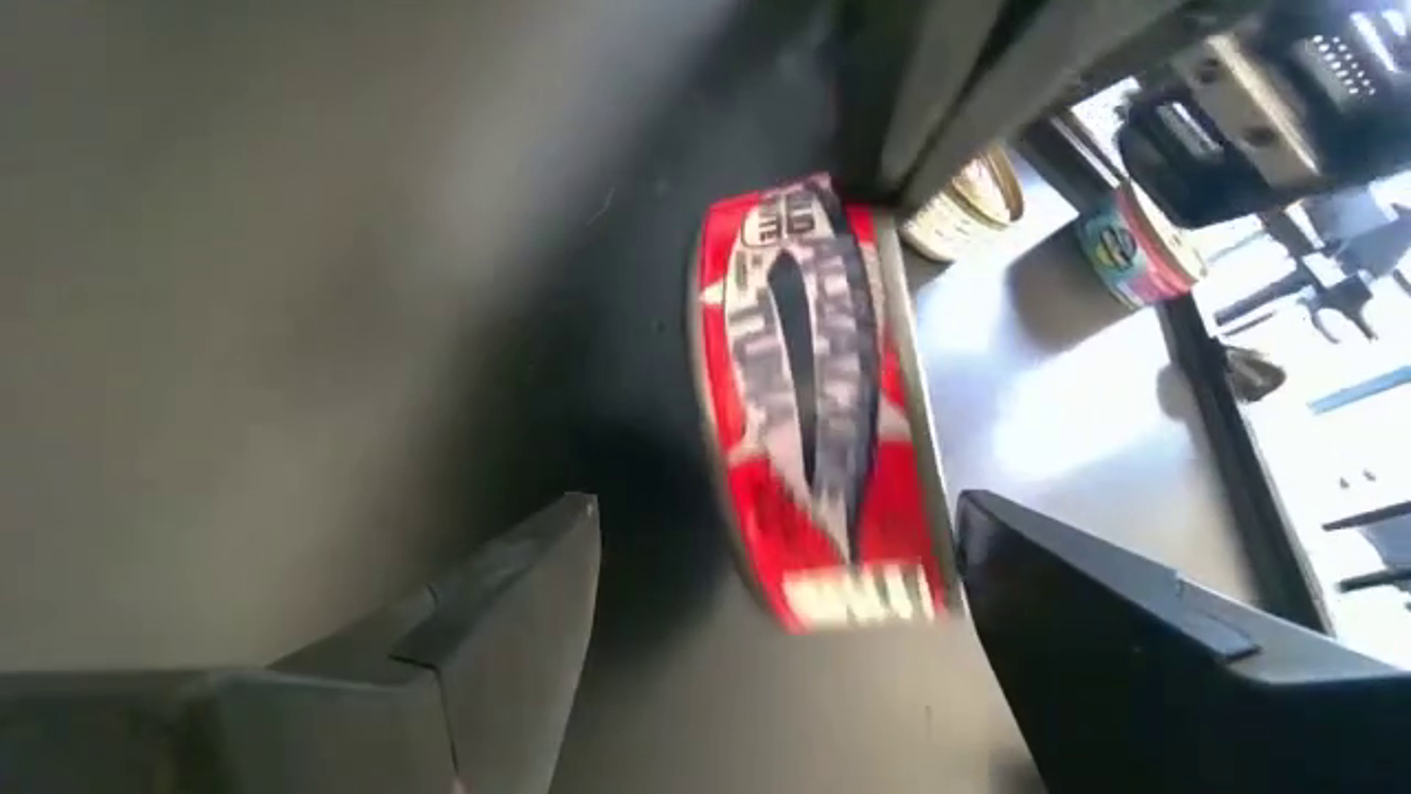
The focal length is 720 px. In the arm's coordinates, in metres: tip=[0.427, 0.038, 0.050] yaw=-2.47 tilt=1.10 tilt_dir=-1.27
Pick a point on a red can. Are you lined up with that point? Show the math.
Red can: pixel (816, 420)
Where the gripper would land if it went straight down: (790, 523)
Offset right in the image ~ -0.008 m (as if seen from straight overhead; perspective puts the point's pixel right of the landing spot)
Offset up in the image ~ 0.008 m
Image right, in the arm's axes = (cos(yaw), sin(yaw)) = (cos(-2.47), sin(-2.47)) = (-0.783, -0.622)
Image up, in the arm's axes = (-sin(yaw), cos(yaw)) = (0.622, -0.783)
Move = offset right * image right + offset up * image up = -0.008 * (-0.783, -0.622) + 0.008 * (0.622, -0.783) = (0.011, -0.001) m
New position = tip + move = (0.427, 0.038) + (0.011, -0.001) = (0.438, 0.037) m
Length of the move = sqrt(0.011**2 + (-0.001)**2) = 0.011 m
Lined up (within 0.02 m)? 0.011 < 0.02, so yes
